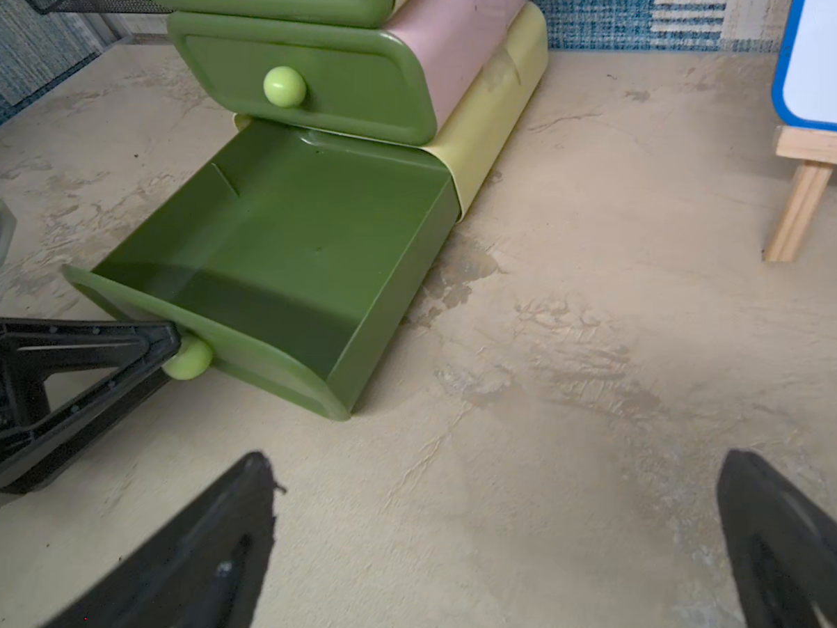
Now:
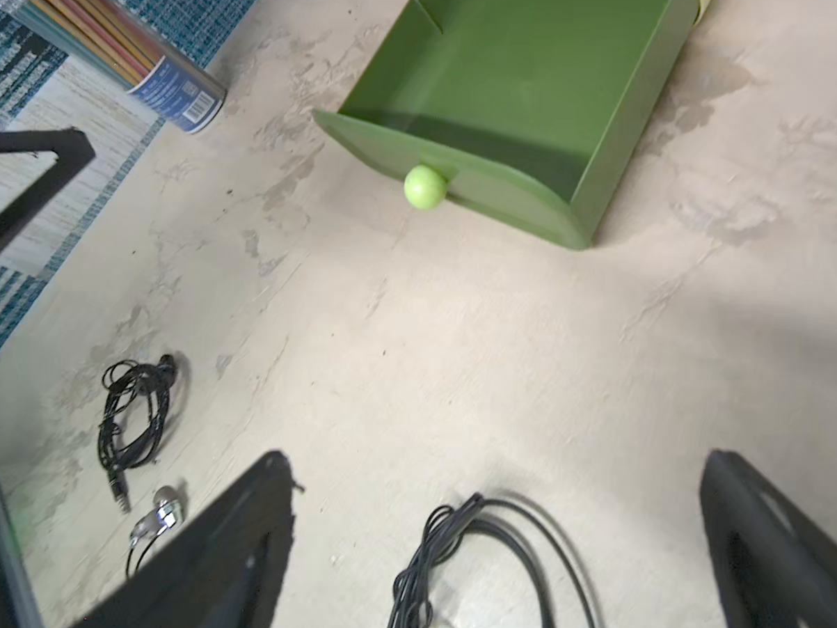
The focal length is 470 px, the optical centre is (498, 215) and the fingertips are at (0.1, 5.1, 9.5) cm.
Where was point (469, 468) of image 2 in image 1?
out of view
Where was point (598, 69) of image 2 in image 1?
[375, 249]
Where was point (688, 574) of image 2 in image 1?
out of view
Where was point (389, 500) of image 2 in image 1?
out of view
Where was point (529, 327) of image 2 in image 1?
[299, 504]
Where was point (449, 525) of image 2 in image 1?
out of view
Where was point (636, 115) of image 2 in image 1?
[403, 292]
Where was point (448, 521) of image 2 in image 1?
out of view
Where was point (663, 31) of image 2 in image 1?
[428, 226]
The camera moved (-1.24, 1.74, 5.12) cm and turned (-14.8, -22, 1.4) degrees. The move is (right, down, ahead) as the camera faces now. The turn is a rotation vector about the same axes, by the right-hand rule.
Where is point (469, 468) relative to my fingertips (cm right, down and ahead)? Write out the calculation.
Same point in image 1: out of view, so can't triangulate
Depth ≈ 22.5 cm
Right of the camera ≈ -1.4 cm
Down from the camera ≈ 11.3 cm
Offset = (right, down, depth) - fingertips = (-1.4, 11.3, 22.5) - (0.1, 5.1, 9.5) = (-1.5, 6.2, 13.0) cm
Between the fingers? no
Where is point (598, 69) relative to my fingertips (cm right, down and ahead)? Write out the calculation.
Same point in image 1: (375, 249)
Lens distortion: small, but non-square pixels can throw off triangulation
Depth ≈ 29.7 cm
Right of the camera ≈ 6.3 cm
Down from the camera ≈ -8.6 cm
Offset = (right, down, depth) - fingertips = (6.3, -8.6, 29.7) - (0.1, 5.1, 9.5) = (6.2, -13.7, 20.2) cm
Between the fingers? no
